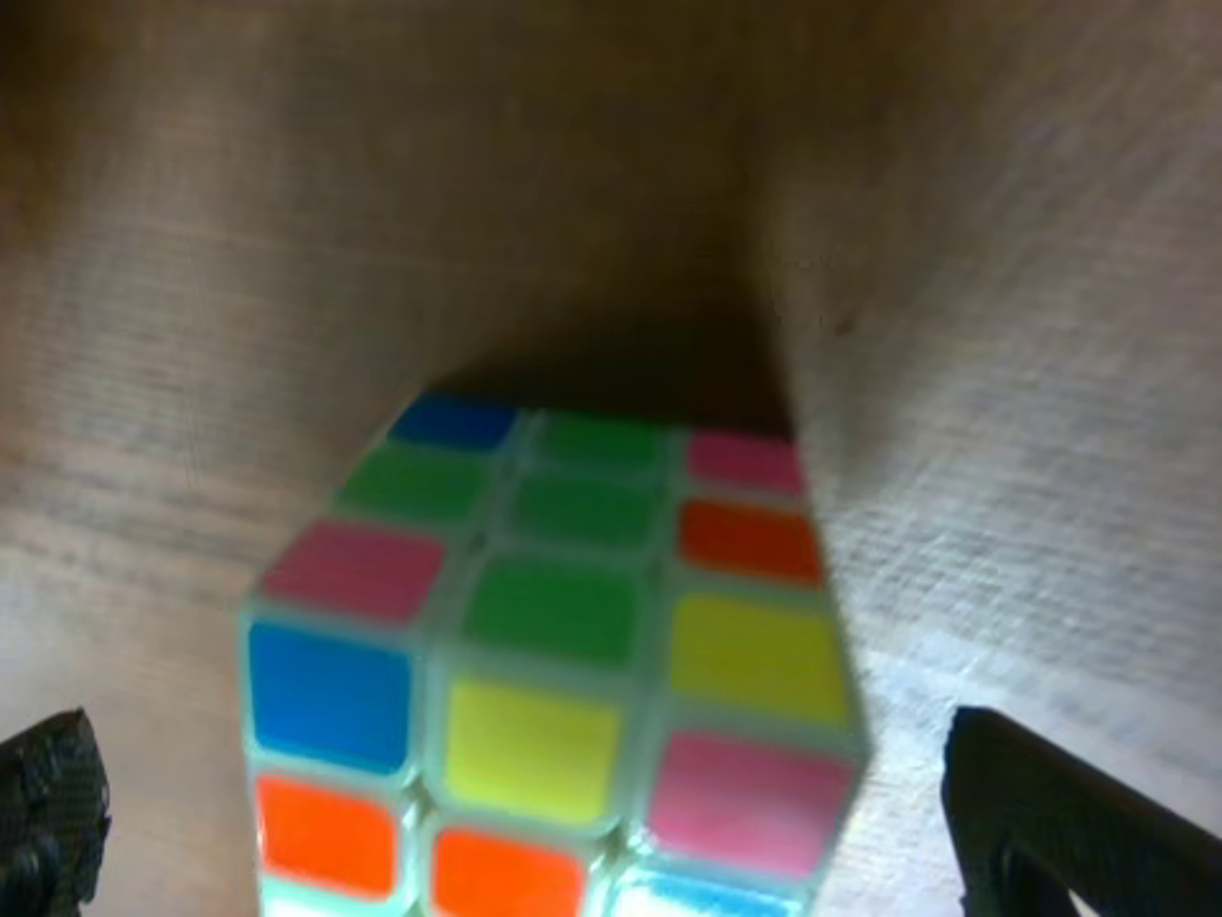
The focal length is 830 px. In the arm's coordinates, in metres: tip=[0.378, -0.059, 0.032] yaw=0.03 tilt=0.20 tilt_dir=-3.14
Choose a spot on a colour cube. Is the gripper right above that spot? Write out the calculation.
Colour cube: at (556, 727)
Where the gripper would land: (499, 758)
Error right in the image ≈ 0.009 m
Error up in the image ≈ 0.021 m
Image right, in the arm's axes = (cos(yaw), sin(yaw)) = (cos(0.03), sin(0.03)) = (1.000, 0.030)
Image up, in the arm's axes = (-sin(yaw), cos(yaw)) = (-0.030, 1.000)
Move = error right × image right + error up × image up = 0.009 × (1.000, 0.030) + 0.021 × (-0.030, 1.000) = (0.008, 0.021) m
New position = tip + move = (0.378, -0.059) + (0.008, 0.021) = (0.386, -0.038) m
Length of the move = √(0.008² + 0.021²) = 0.022 m
Lined up (within 0.02 m)? 0.022 ≥ 0.02, so no
